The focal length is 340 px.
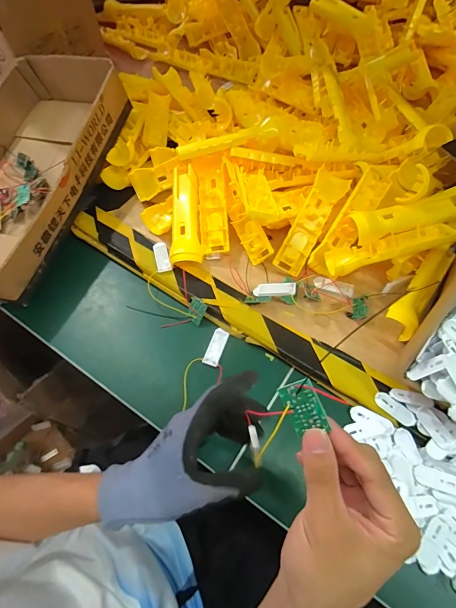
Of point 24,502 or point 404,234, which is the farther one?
point 404,234

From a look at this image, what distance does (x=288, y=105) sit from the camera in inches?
26.62

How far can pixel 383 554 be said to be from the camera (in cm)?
20.3

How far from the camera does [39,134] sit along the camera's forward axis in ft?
2.011

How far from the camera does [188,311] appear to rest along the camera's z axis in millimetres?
484

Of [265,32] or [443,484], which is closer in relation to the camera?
[443,484]

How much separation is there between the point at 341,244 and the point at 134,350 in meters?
0.333

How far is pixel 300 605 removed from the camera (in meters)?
0.203

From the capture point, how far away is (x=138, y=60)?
0.818 metres

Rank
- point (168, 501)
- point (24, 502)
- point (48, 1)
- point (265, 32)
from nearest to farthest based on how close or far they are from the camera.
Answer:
point (168, 501), point (24, 502), point (48, 1), point (265, 32)

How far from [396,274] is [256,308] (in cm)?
20.1

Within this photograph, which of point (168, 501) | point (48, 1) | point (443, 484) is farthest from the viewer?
point (48, 1)

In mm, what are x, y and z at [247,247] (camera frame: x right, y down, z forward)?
(30, -86, 515)

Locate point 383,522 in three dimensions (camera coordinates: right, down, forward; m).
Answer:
(0.096, 0.134, 0.207)

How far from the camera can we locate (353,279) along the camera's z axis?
1.666 feet

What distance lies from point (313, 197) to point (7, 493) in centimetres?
51.4

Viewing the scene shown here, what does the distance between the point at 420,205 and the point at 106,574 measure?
0.600 m

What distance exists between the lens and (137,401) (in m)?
0.430

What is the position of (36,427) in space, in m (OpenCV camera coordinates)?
(-0.614, 0.398, 1.080)

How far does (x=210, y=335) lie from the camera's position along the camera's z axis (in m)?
0.465

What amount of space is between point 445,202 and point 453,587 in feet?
1.489

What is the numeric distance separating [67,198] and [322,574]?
0.523m

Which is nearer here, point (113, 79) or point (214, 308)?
point (214, 308)
